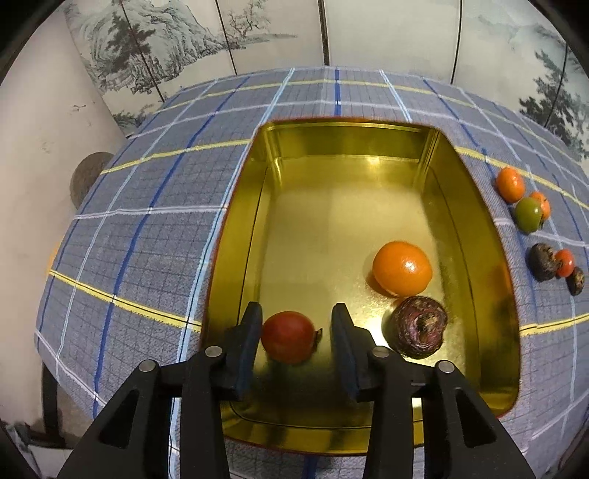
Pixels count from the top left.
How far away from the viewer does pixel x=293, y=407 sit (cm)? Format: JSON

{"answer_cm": 11.8}

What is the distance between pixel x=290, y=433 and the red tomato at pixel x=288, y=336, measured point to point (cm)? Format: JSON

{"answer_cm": 7.1}

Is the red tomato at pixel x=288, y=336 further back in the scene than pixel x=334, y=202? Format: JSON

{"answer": false}

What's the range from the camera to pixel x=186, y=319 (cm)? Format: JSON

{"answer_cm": 15.5}

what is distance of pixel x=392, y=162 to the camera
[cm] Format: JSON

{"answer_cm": 20.8}

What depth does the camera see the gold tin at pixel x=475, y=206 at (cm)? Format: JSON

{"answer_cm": 12.7}

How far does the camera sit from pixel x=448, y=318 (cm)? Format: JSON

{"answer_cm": 13.0}

